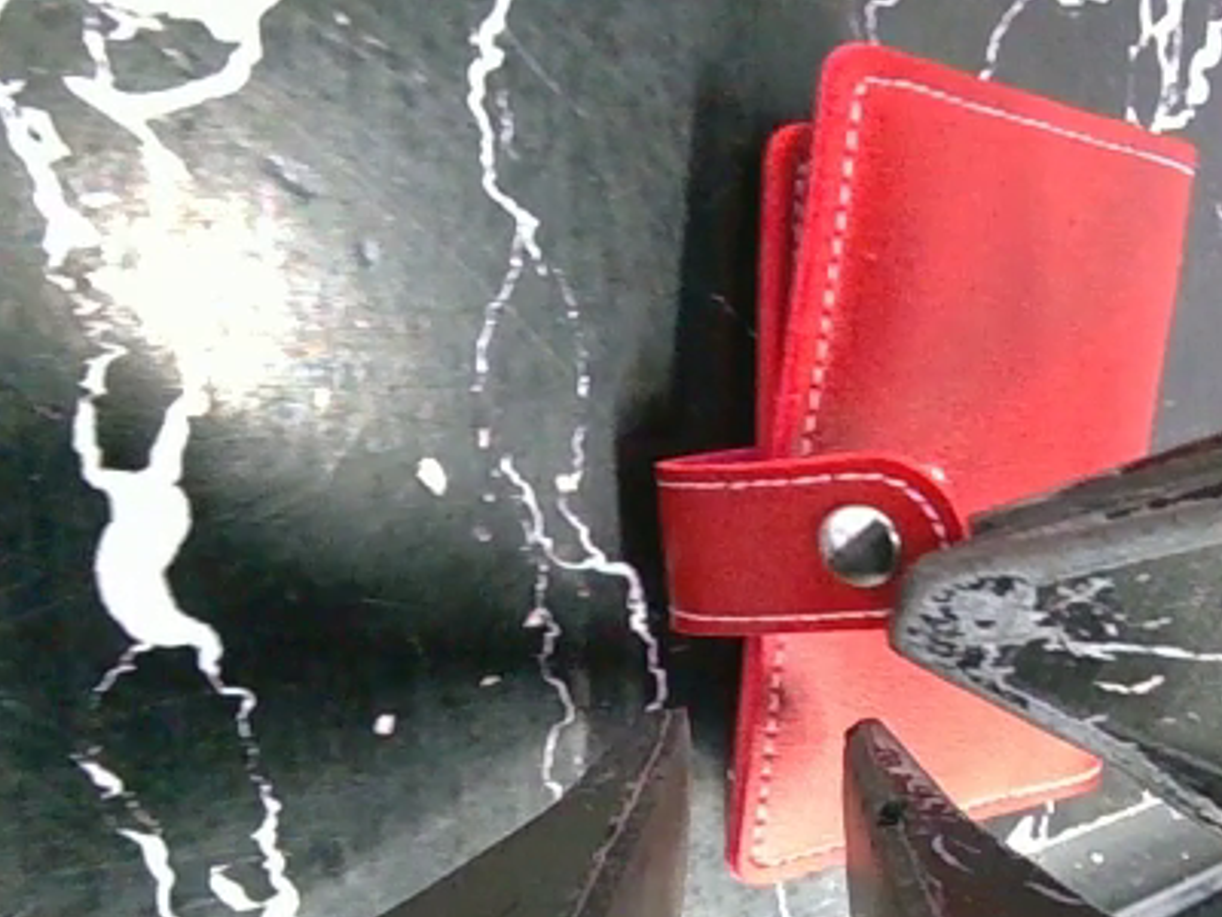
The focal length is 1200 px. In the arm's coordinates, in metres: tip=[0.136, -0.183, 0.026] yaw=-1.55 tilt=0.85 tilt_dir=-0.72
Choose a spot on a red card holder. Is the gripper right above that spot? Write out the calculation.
Red card holder: pixel (966, 233)
Going straight down, the gripper lands at: (750, 731)
Gap right in the image: about 0.030 m
Gap up in the image: about 0.061 m
Image right, in the arm's axes = (cos(yaw), sin(yaw)) = (cos(-1.55), sin(-1.55)) = (0.021, -1.000)
Image up, in the arm's axes = (-sin(yaw), cos(yaw)) = (1.000, 0.021)
Move = gap right * image right + gap up * image up = 0.030 * (0.021, -1.000) + 0.061 * (1.000, 0.021) = (0.062, -0.029) m
Target = tip + move = (0.136, -0.183) + (0.062, -0.029) = (0.198, -0.212) m
Length of the move = sqrt(0.062^2 + (-0.029)^2) = 0.068 m
Lined up (within 0.02 m)? 0.068 >= 0.02, so no
